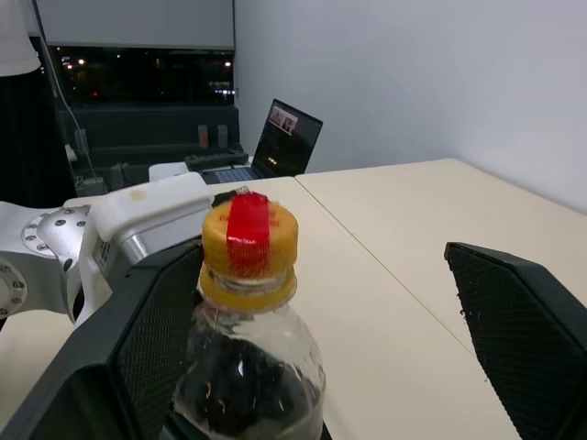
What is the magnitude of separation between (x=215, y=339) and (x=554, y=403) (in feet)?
0.275

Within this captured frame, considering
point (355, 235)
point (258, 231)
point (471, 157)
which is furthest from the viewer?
point (471, 157)

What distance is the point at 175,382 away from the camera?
3.13 inches

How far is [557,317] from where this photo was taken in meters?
0.063

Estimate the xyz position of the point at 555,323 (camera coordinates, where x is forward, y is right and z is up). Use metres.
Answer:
(0.063, 0.047, -0.019)

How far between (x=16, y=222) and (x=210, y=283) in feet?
0.595

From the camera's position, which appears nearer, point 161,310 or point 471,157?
point 161,310

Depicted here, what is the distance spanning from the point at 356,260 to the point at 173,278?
0.416 meters

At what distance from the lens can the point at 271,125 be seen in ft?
3.726

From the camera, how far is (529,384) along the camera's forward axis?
6.9 cm

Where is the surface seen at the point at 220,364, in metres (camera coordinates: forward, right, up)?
(0.111, -0.021, -0.045)

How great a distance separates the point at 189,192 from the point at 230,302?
52 mm

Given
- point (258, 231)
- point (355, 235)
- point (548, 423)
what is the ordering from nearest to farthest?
point (548, 423) < point (258, 231) < point (355, 235)

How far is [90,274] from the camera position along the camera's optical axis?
132 mm

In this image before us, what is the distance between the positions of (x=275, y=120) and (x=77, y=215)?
96.1 centimetres

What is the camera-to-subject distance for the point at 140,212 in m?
0.120

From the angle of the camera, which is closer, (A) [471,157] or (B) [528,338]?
(B) [528,338]

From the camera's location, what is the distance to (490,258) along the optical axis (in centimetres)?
8.3

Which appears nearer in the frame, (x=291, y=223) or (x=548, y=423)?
(x=548, y=423)

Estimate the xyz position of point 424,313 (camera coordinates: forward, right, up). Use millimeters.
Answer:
(391, 147, -104)

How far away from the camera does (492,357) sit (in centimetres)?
8.2

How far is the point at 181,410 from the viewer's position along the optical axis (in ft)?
0.380
